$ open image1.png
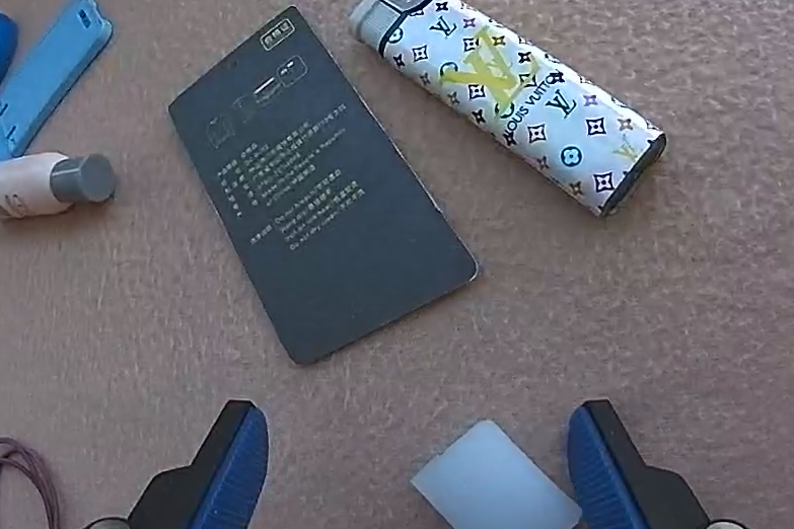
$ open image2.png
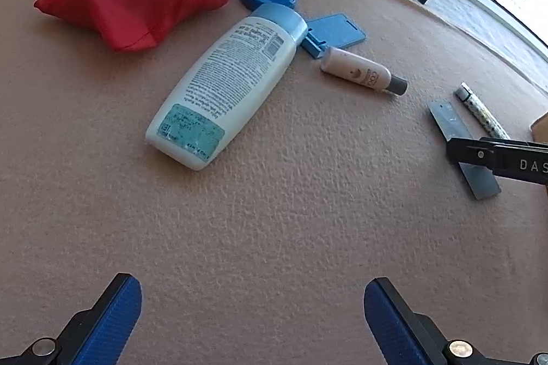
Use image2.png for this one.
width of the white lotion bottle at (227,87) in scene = 4.5 centimeters
